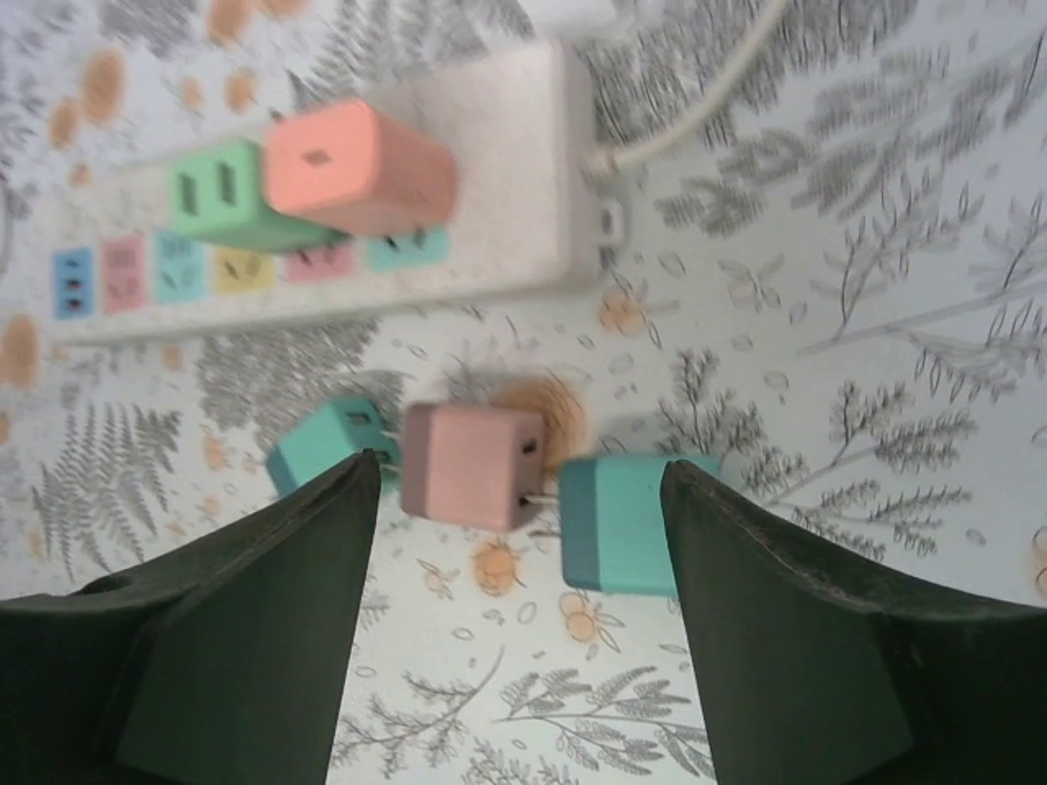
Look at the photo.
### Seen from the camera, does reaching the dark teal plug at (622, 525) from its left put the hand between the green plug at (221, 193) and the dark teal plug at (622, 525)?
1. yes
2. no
1

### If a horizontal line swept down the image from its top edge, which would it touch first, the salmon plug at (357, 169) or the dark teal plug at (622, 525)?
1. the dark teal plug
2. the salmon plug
2

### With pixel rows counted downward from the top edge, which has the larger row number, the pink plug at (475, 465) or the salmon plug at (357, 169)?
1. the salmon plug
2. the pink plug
2

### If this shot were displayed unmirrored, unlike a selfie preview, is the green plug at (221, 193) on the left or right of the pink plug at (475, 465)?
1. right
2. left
2

